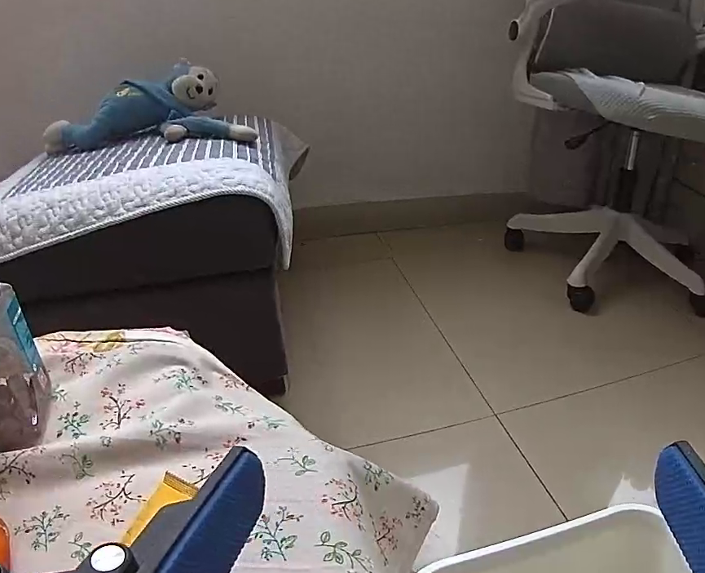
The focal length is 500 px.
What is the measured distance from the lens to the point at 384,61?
118.9 centimetres

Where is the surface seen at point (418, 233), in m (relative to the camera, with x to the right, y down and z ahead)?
(0.181, -0.146, 1.384)

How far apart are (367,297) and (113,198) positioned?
0.62m

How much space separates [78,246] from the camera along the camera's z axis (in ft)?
2.01

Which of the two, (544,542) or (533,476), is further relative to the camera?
(533,476)

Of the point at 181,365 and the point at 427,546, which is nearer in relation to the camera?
the point at 181,365

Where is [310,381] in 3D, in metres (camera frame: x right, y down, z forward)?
(-0.077, 0.163, 0.869)

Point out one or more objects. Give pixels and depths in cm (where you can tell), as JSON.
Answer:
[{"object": "yellow packet", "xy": [161, 501]}, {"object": "bin", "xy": [642, 530], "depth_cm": 30.2}]

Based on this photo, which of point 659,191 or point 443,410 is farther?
point 659,191

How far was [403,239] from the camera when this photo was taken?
1362 mm

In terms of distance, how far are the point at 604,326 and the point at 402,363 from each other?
450mm

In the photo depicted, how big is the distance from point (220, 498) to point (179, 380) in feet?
1.33

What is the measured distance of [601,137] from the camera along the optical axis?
3.971ft

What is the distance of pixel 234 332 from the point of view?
74.5cm

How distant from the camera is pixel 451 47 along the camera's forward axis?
119.9 cm

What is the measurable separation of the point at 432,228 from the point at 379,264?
0.868 ft

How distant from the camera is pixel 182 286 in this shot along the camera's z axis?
0.69m

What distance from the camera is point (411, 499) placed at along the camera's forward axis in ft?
1.55
